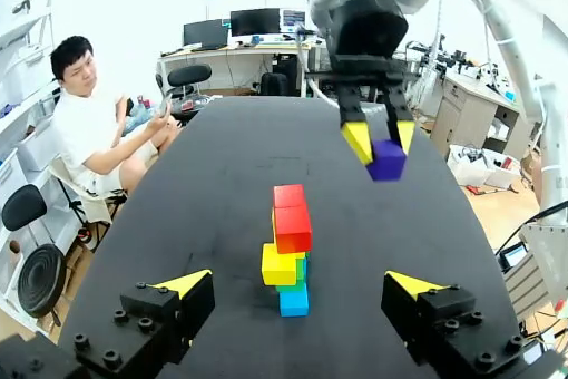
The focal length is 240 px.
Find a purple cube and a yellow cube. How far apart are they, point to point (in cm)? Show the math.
Purple cube: at (387, 166), depth ≈ 21.1 cm
Yellow cube: at (277, 266), depth ≈ 20.2 cm
Offset in the image plane ≈ 13.7 cm
Depth offset = 21.1 - 20.2 = 0.9 cm
Distance = sqrt(offset in the image plane^2 + depth offset^2) = sqrt(13.7^2 + 0.9^2) = 13.7 cm
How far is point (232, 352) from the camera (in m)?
0.206
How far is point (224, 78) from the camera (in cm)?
282.8
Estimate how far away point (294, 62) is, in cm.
221.8
